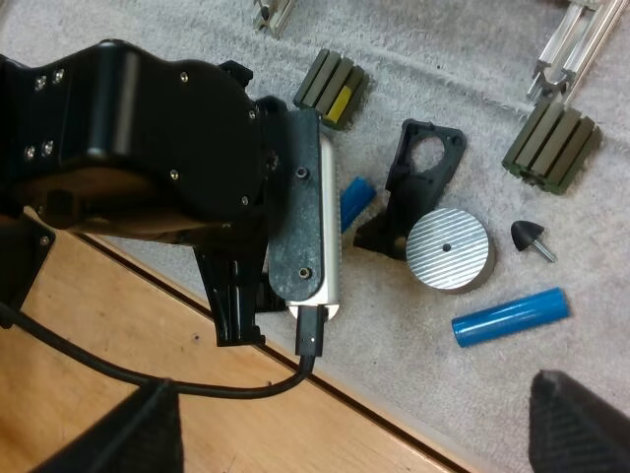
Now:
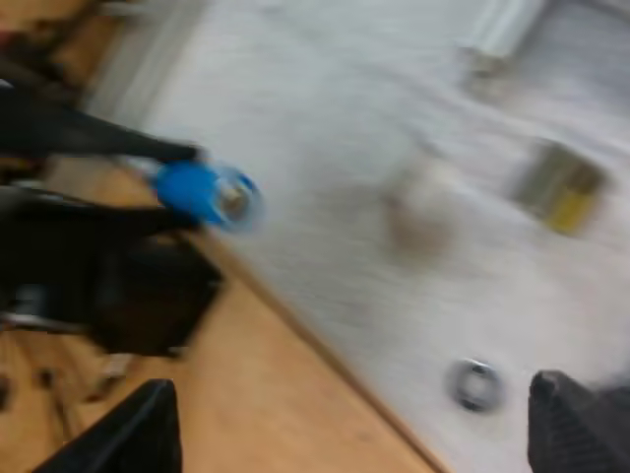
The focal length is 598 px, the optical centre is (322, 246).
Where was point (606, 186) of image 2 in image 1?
[376, 86]
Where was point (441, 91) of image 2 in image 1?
[238, 29]
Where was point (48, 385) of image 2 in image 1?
out of view
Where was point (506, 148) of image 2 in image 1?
[297, 69]
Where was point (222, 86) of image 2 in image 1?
[34, 53]
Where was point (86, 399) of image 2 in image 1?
out of view
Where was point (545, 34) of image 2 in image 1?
out of view
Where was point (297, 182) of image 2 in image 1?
hidden
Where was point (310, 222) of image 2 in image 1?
hidden
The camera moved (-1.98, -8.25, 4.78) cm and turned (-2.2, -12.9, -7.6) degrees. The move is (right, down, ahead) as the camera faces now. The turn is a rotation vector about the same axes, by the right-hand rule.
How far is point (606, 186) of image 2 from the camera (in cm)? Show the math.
In image 1: (376, 86)
Lens distortion: small
Without the rotation = (376, 86) rotated by (2.2, 12.9, 7.6) degrees = (542, 70)
Disparity in y = 70 - 186 = -116 px
Pixels from centre = 70 - 246 = -176 px
Depth = (focal length * move down - pixels from centre * move ahead) / disparity = (598 * (-8.25) - (-176) * 4.78) / (-116) = (-4933.5 - (-841.28)) / (-116) = -4092.22 / (-116) = 35.3 cm
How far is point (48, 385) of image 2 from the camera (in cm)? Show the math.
In image 1: out of view, so can't triangulate
Depth by eye ~ 61.7 cm
